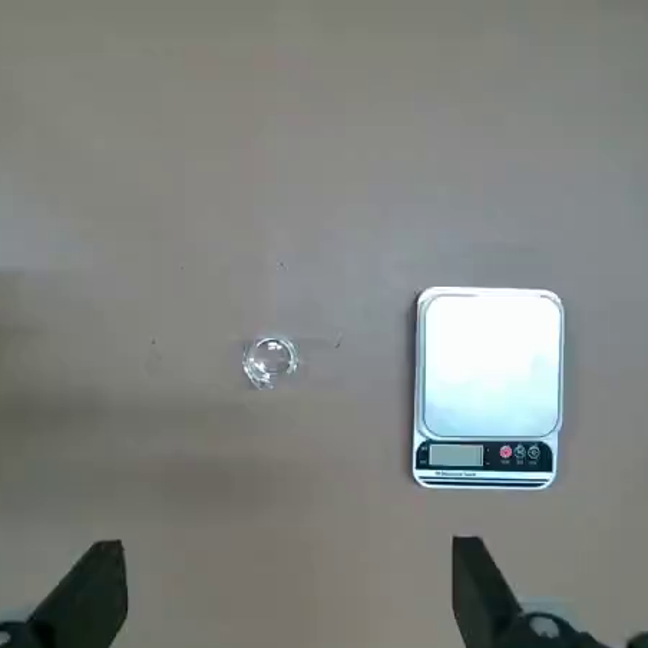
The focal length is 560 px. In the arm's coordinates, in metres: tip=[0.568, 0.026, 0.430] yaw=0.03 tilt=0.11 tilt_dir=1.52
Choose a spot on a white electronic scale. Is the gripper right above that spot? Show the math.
White electronic scale: at (488, 384)
Spot straight below the gripper: (314, 397)
Gap right in the image ≈ 0.171 m
Gap up in the image ≈ 0.014 m
Image right, in the arm's axes = (cos(yaw), sin(yaw)) = (cos(0.03), sin(0.03)) = (1.000, 0.030)
Image up, in the arm's axes = (-sin(yaw), cos(yaw)) = (-0.030, 1.000)
Move = gap right × image right + gap up × image up = 0.171 × (1.000, 0.030) + 0.014 × (-0.030, 1.000) = (0.171, 0.019) m
New position = tip + move = (0.568, 0.026) + (0.171, 0.019) = (0.739, 0.045) m
Distance to move = √(0.171² + 0.019²) = 0.172 m
Lined up (within 0.02 m)? 0.172 ≥ 0.02, so no
